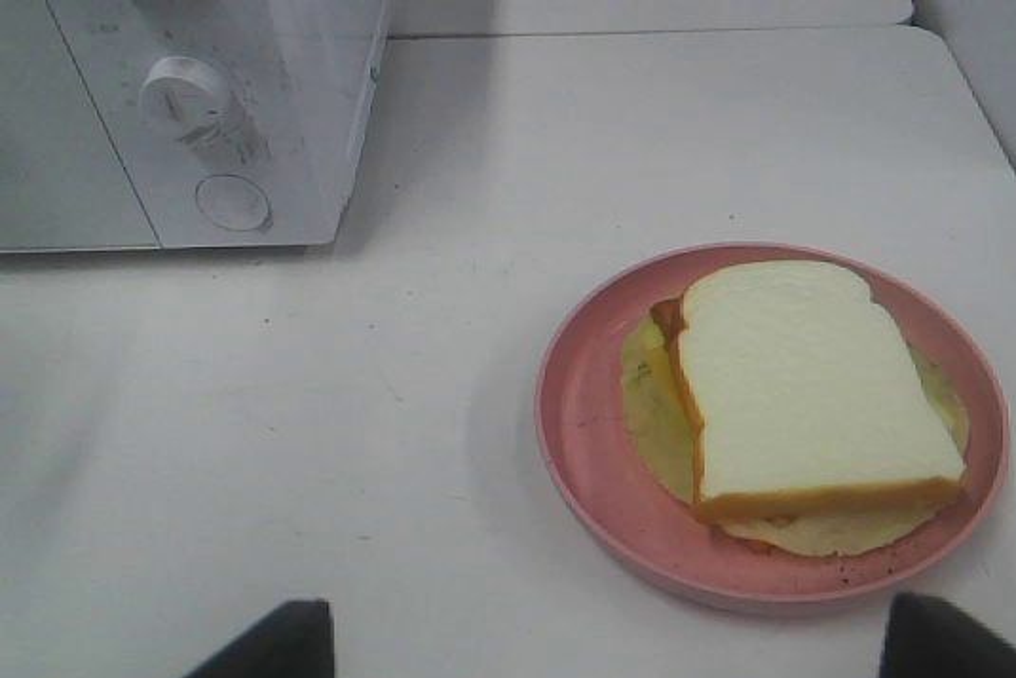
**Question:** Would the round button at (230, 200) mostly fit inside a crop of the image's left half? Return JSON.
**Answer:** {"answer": "yes"}

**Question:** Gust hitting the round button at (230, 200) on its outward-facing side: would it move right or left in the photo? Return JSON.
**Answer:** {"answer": "right"}

